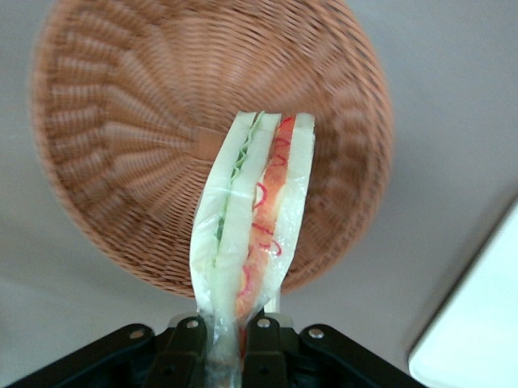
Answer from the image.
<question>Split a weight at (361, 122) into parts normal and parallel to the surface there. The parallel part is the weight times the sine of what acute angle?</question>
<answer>64 deg.</answer>
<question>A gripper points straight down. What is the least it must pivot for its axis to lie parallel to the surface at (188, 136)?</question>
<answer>89 deg.</answer>
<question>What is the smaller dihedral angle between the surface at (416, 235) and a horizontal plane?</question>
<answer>0 deg.</answer>
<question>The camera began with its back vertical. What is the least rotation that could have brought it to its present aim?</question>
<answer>67 deg.</answer>
